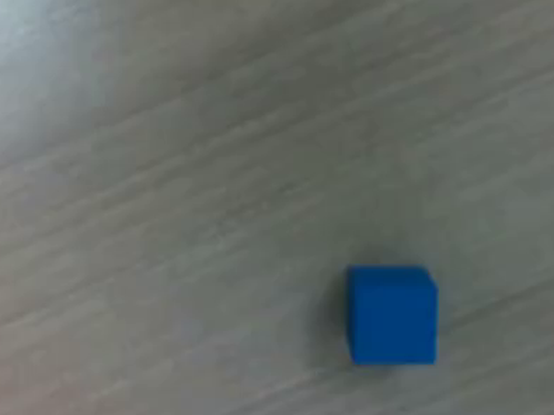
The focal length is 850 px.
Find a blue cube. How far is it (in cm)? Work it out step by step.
Position in the image: (392, 300)
Edges: (392, 267), (392, 363)
Size in the image = 363 - 267 = 96 px
Actual size ≈ 3.2 cm
Distance = focal length * actual size / size in the image = 850 * 3.2 / 96 = 28.3 cm
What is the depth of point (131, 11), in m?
0.267
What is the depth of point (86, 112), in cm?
27.1
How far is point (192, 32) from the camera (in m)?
0.269
